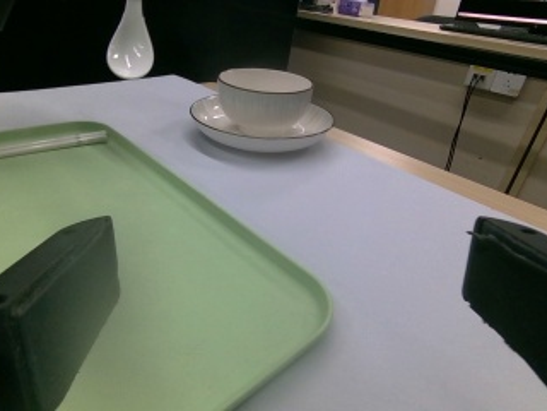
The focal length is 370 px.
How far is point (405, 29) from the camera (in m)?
1.343
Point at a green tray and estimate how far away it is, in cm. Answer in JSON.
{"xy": [221, 312], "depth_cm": 22.2}
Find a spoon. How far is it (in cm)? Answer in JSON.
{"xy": [130, 55], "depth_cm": 35.8}
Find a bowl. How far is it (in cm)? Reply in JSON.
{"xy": [264, 95], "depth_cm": 39.2}
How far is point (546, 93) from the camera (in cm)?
118.0
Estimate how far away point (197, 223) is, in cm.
29.4
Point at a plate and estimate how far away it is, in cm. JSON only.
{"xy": [305, 134], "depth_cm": 44.8}
